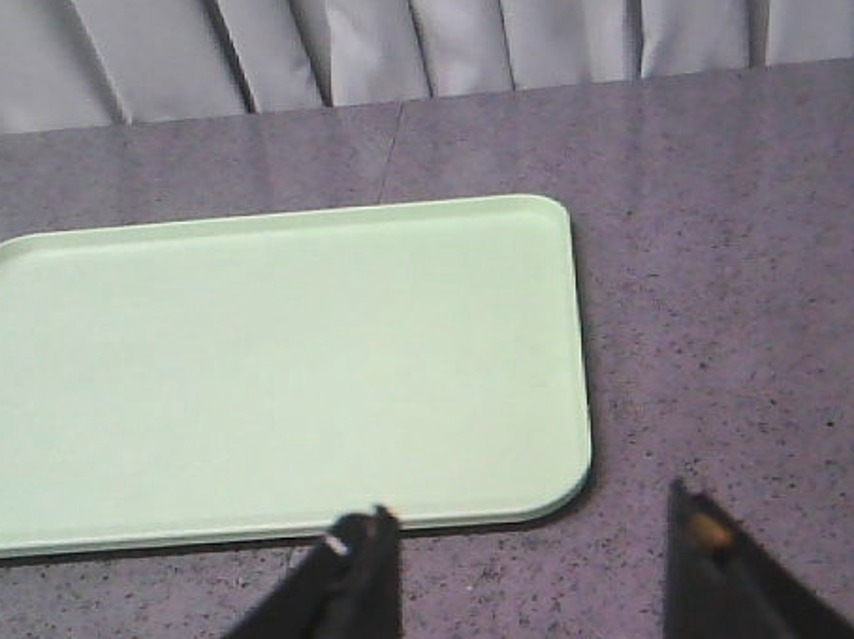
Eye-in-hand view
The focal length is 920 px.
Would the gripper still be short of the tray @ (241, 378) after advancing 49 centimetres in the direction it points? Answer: No.
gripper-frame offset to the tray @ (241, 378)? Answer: You'd move 14.3 centimetres to the left, 12.4 centimetres down and 33.6 centimetres forward.
